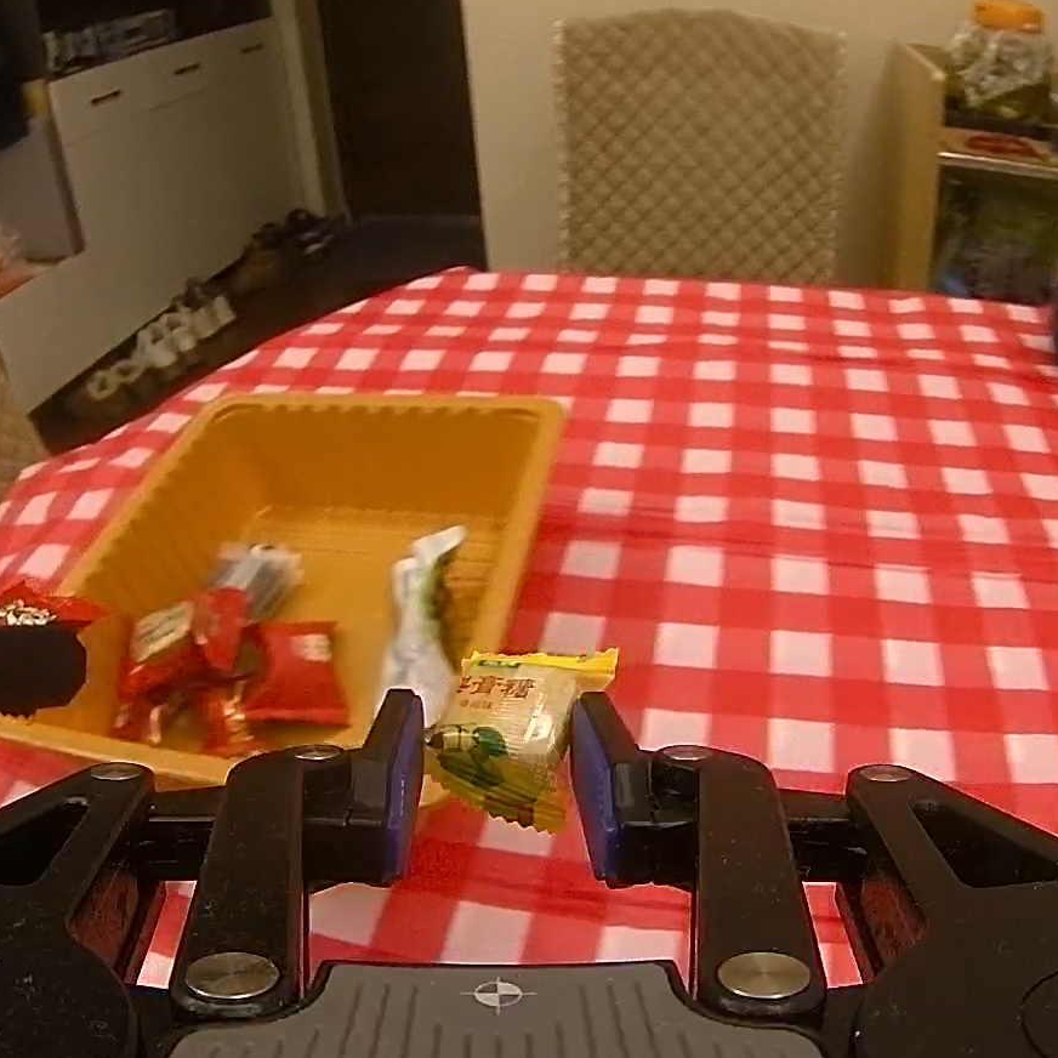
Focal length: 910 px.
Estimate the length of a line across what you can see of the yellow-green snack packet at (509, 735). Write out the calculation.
Real size ≈ 2.9 cm
Edges: (483, 811), (538, 653)
Apparent size = sqrt((538 - 483)^2 + (811 - 653)^2) = 167 px
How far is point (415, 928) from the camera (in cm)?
31.4
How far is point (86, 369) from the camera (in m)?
2.390
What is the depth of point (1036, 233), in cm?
134.1
